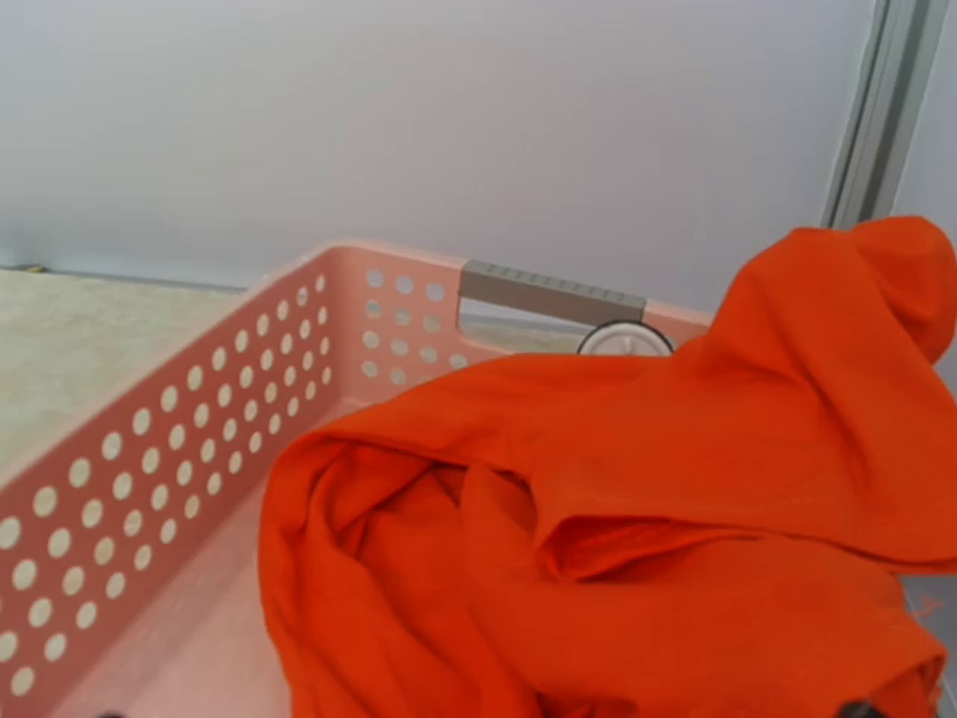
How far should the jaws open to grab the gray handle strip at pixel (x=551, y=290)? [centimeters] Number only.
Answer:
1.7
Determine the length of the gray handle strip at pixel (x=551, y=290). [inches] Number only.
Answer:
3.2
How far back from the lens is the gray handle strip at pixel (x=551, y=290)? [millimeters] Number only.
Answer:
332
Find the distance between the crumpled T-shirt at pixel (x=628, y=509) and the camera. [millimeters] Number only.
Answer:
187
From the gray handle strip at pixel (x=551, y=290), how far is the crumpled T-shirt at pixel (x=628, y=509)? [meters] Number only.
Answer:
0.160
